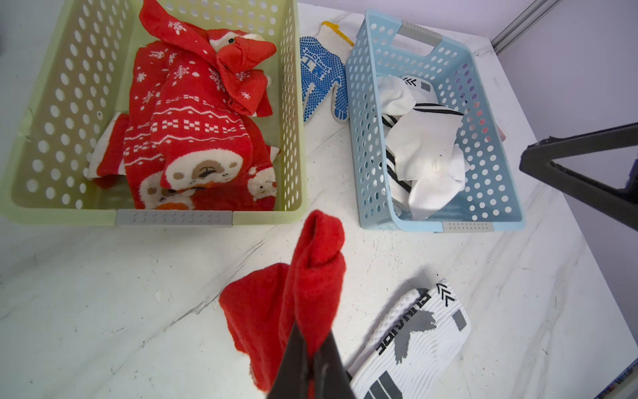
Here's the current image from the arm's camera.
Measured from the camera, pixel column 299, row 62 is 0.252 m away.
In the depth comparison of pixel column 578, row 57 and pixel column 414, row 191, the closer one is pixel column 414, row 191.
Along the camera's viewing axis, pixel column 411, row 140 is 0.301 m out.
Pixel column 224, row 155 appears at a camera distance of 0.197 m.
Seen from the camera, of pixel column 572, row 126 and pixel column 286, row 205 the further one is pixel column 572, row 126.
